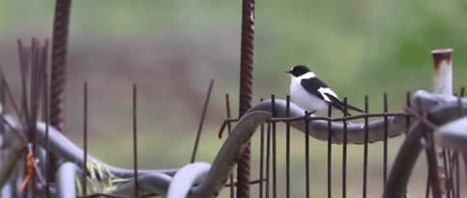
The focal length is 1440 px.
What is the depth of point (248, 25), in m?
1.586
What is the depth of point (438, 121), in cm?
117.6
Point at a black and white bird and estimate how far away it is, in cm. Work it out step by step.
Pixel: (313, 92)
Endpoints: (286, 71), (363, 111)
Apparent size = sqrt((363 - 286)^2 + (111 - 71)^2) = 87 px
True size: about 13.0 cm
Distance = focal length * true size / apparent size = 1440 * 13.0 / 87 = 215.2 cm
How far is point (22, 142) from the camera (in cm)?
166.4
